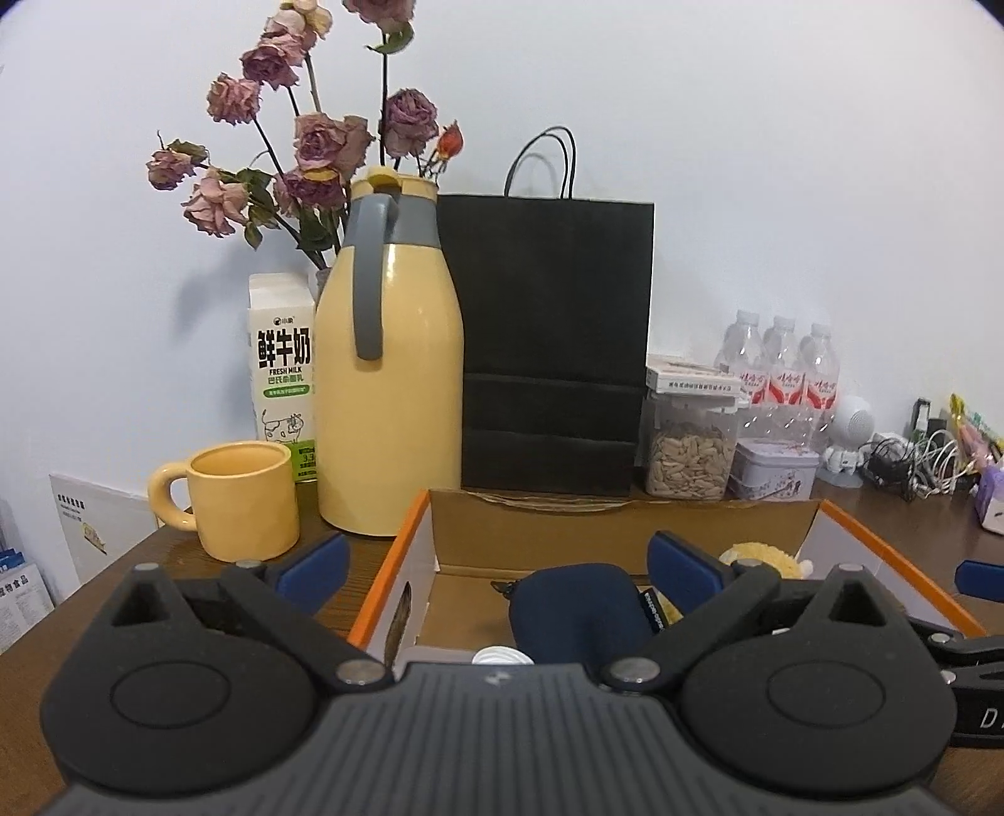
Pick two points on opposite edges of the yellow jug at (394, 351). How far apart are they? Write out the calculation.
Actual size ~ 12.8 cm
Endpoints: (315, 351), (462, 351)
Size in the image = 462 - 315 = 147 px
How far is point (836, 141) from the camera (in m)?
0.484
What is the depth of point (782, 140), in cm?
49.8
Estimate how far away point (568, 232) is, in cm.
46.6
